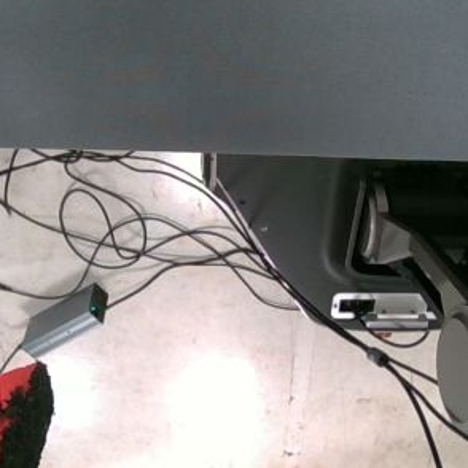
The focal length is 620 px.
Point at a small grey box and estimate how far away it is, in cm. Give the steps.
Position in the image: (66, 323)
Edge pixels: (23, 344), (107, 296)
Apparent size = √((107 − 23)² + (344 − 296)²) = 97 px
Real size ≈ 23.0 cm
Depth = focal length × real size ÷ apparent size = 620 × 23.0 ÷ 97 = 147.0 cm
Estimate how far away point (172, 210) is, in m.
1.328
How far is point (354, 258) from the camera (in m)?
0.984
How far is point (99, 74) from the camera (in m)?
0.212
